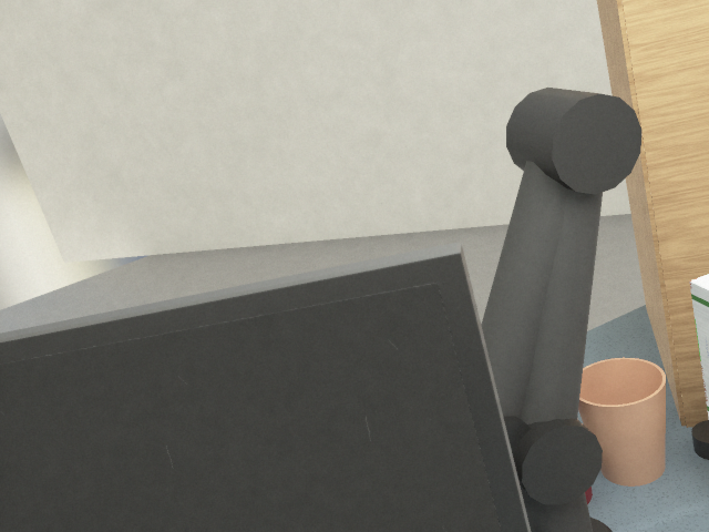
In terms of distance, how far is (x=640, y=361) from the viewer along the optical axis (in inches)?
30.43

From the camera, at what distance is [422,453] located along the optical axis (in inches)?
10.45

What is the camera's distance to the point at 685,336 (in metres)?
0.78

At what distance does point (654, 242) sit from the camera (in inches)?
29.61

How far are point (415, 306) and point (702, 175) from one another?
566 millimetres

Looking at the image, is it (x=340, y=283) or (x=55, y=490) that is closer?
(x=340, y=283)

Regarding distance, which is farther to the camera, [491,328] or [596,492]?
[596,492]

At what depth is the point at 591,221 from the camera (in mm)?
557

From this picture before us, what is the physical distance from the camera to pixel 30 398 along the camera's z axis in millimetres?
284

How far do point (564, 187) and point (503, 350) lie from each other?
12.9 cm

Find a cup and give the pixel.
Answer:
(626, 425)

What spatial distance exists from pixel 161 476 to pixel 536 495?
0.39 meters

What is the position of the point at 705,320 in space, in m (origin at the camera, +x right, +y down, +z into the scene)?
(0.280, 0.044, 0.624)

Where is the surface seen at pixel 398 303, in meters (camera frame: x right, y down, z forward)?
(0.014, 0.012, 0.245)

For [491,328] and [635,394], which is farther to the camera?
[635,394]

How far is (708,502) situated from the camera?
711mm

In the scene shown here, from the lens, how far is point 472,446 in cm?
26.1

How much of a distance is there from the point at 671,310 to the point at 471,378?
58.8 cm
